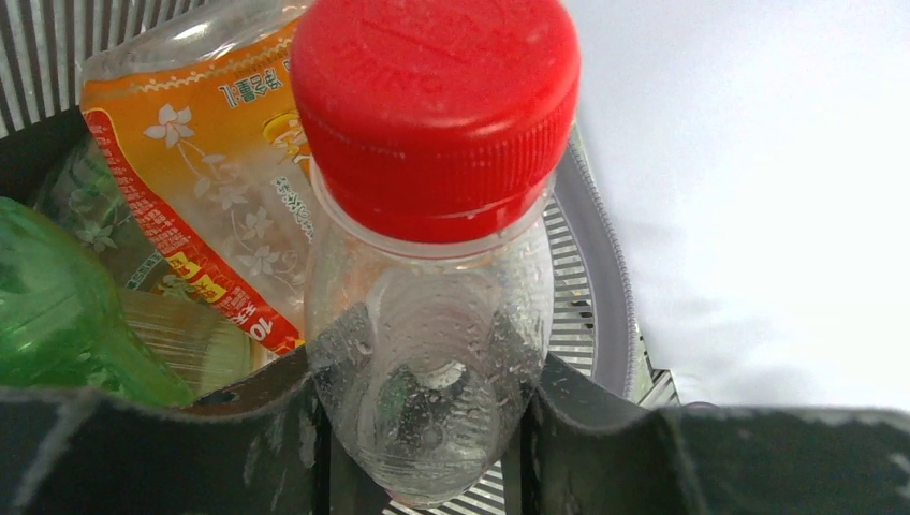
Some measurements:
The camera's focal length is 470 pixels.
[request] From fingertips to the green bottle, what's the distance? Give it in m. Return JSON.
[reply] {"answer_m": 0.096}
